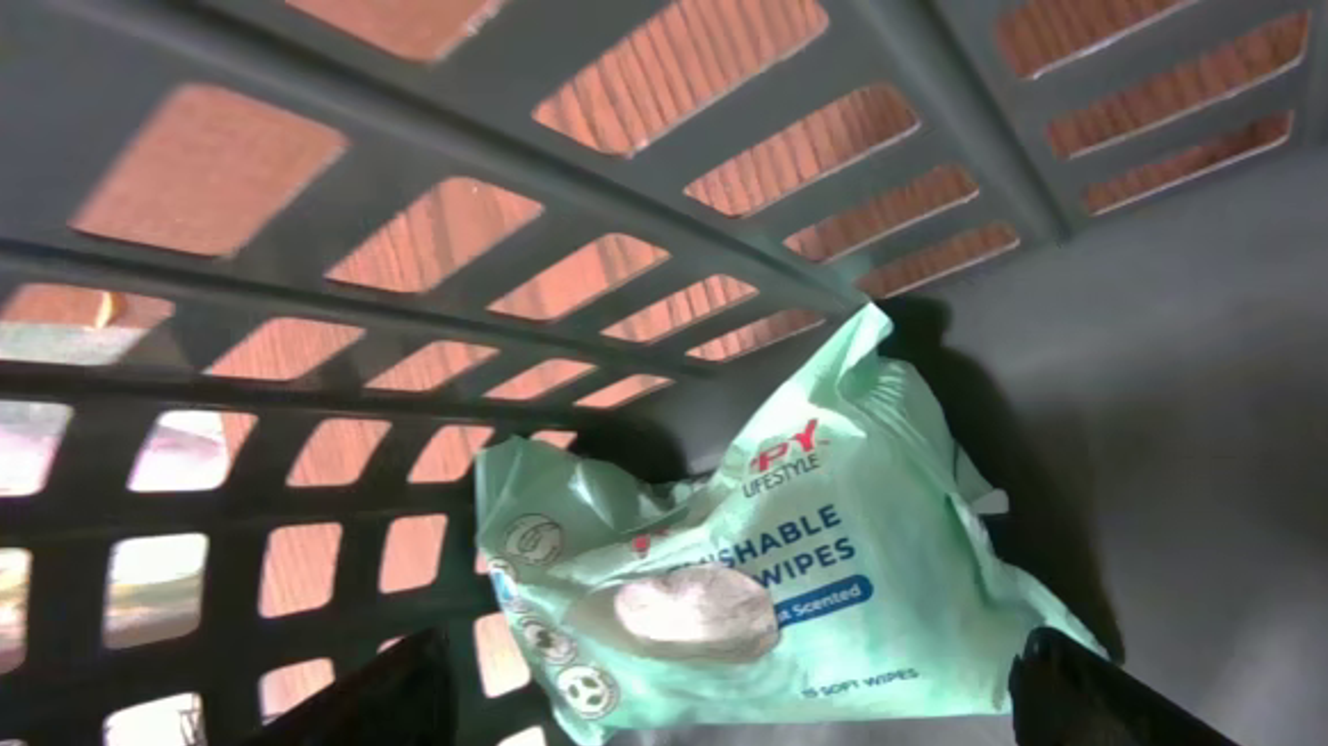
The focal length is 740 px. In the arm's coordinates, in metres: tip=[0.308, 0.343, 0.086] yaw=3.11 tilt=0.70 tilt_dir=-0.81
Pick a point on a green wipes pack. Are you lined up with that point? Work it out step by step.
Green wipes pack: pixel (792, 592)
Where the gripper would land if lowered vertically: (824, 617)
Gap right in the image: about -0.005 m
Gap up in the image: about 0.004 m
Image right, in the arm's axes = (cos(yaw), sin(yaw)) = (cos(3.11), sin(3.11)) = (-1.000, 0.032)
Image up, in the arm's axes = (-sin(yaw), cos(yaw)) = (-0.032, -1.000)
Move = gap right * image right + gap up * image up = -0.005 * (-1.000, 0.032) + 0.004 * (-0.032, -1.000) = (0.005, -0.004) m
Goal = tip + move = (0.308, 0.343) + (0.005, -0.004) = (0.313, 0.339) m
Distance to move = sqrt(0.005^2 + (-0.004)^2) = 0.006 m
Lined up (within 0.02 m)? 0.006 < 0.02, so yes
